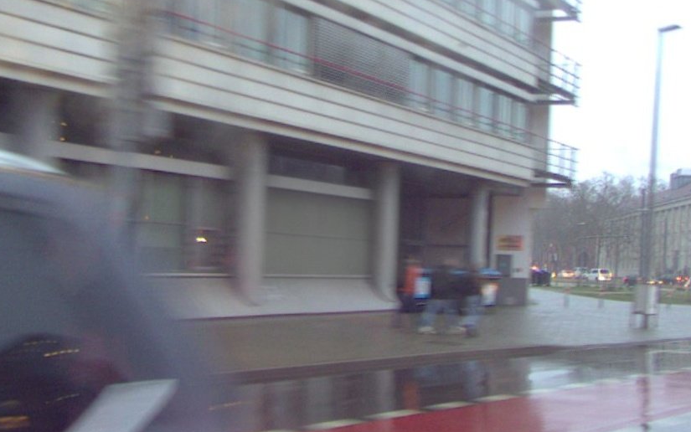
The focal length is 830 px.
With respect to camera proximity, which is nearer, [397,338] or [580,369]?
[580,369]

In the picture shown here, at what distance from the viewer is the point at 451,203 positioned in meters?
35.7

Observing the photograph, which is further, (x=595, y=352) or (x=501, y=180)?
(x=501, y=180)

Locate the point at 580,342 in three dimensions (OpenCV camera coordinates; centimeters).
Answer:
(512, 268, 1893)

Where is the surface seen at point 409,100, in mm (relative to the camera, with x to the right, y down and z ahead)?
(1788, -3111, 24224)

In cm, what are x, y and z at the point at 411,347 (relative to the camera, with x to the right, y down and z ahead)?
(120, 229, 1517)

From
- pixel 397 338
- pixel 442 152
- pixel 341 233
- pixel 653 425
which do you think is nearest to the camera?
pixel 653 425

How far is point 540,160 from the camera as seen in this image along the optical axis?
117 ft

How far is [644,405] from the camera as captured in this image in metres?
10.1

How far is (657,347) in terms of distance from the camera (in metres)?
25.9

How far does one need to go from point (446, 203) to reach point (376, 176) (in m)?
11.2

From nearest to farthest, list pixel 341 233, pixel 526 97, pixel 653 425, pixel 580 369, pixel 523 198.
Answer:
pixel 653 425 → pixel 580 369 → pixel 341 233 → pixel 526 97 → pixel 523 198

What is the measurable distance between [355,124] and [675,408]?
1308 cm

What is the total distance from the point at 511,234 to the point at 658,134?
964 cm

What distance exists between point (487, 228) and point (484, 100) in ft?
13.6

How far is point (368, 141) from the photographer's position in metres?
22.5

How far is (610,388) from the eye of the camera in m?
11.6

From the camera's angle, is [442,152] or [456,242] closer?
[442,152]

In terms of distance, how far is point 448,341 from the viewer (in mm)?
16741

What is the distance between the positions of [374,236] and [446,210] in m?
11.4

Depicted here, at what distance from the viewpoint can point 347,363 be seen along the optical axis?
43.4ft

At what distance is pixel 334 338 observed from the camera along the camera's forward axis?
51.9 feet

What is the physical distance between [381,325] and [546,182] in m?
17.9
